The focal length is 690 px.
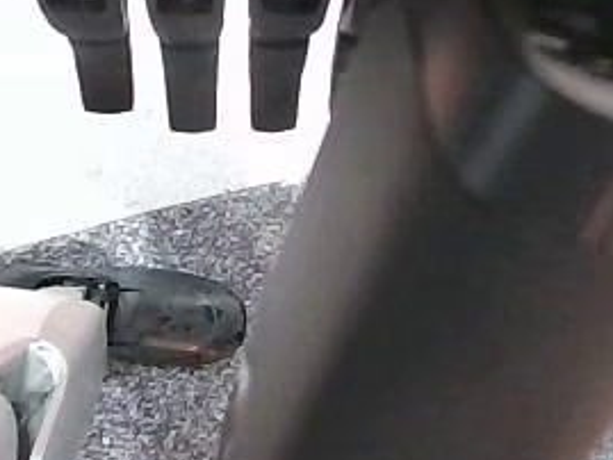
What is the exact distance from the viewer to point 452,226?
57mm

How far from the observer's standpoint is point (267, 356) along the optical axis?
0.083 metres

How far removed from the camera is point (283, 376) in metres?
0.077

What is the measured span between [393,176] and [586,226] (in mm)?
15

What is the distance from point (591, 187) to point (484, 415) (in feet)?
0.084

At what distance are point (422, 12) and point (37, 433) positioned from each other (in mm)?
227

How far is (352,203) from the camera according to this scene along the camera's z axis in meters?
0.065

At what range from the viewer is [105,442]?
522 mm

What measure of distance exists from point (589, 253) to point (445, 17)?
22 mm

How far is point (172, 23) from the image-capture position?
139 millimetres

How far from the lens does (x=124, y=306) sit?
0.504 m

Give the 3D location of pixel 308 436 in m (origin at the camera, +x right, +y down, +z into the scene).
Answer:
(0.000, 0.022, 0.076)

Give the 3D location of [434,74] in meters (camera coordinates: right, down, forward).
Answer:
(0.010, -0.012, 0.055)

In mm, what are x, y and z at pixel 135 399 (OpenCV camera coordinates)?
(-133, 130, 532)

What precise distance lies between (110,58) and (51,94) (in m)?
0.423

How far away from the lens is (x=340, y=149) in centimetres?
6.9

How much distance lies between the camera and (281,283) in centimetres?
8.4
